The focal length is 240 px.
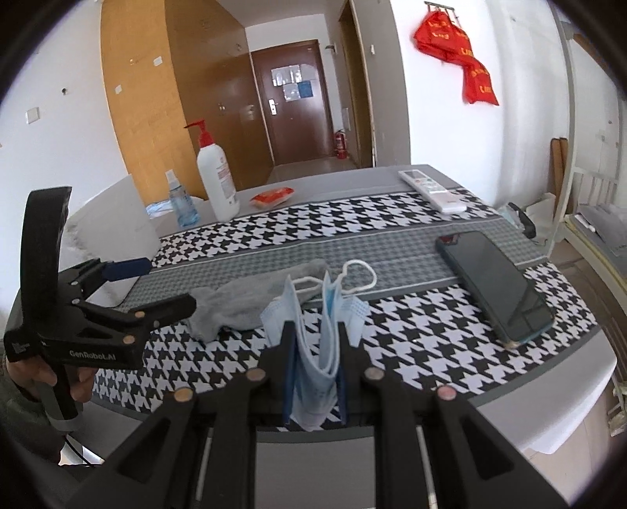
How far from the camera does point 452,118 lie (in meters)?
0.998

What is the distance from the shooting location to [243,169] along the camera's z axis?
2132 mm

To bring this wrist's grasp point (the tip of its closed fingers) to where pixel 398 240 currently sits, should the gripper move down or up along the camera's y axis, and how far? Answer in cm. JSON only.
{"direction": "up", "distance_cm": 6.9}

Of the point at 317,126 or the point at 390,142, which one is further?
the point at 317,126

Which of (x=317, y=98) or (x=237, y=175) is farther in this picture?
(x=317, y=98)

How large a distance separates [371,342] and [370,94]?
2024mm

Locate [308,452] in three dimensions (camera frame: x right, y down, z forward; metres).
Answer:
(-0.003, 0.123, 0.124)

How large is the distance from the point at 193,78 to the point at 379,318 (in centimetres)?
180.8

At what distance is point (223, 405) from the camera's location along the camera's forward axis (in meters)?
0.057

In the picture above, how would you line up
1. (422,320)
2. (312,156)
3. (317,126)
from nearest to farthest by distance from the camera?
(422,320) → (317,126) → (312,156)

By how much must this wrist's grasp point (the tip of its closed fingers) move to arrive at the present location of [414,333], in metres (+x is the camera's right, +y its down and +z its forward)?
(0.083, 0.019, 0.053)

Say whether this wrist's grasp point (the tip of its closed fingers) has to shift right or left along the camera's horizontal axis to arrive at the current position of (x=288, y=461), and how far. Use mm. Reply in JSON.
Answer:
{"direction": "left", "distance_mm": 18}

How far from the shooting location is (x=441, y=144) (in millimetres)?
1104

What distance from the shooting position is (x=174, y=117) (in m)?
1.048

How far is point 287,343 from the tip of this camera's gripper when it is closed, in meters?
0.039

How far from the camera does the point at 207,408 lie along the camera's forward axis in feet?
0.197

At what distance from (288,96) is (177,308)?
380.5 centimetres

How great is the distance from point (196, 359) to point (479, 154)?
5.453ft

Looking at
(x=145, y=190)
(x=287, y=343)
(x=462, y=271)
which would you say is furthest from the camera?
(x=145, y=190)

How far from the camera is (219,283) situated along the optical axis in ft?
0.915

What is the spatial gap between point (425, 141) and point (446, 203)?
1.083 m

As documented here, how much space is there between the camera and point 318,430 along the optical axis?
0.135 m

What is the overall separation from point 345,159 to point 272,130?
1.223 metres

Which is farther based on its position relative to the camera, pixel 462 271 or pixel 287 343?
pixel 462 271

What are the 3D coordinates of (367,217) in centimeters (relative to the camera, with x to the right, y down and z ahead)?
(7.9, -7.1, 34.1)

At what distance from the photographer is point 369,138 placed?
7.851 feet

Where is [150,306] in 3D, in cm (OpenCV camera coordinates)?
(-10.8, 2.7, 13.1)
